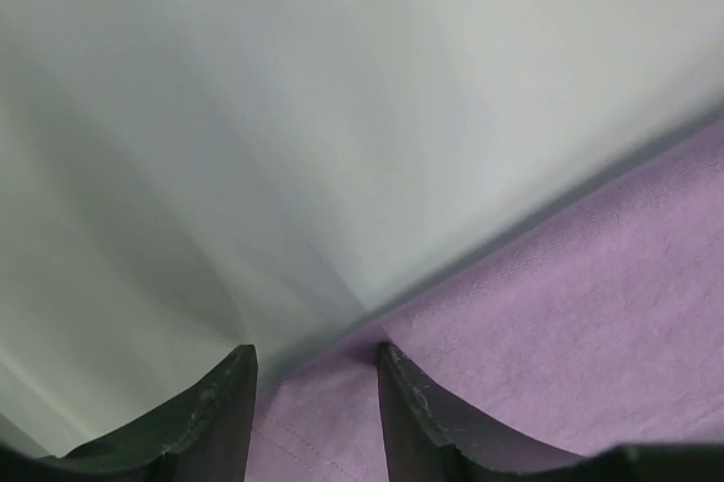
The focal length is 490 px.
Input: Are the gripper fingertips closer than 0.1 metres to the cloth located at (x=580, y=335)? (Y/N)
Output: Y
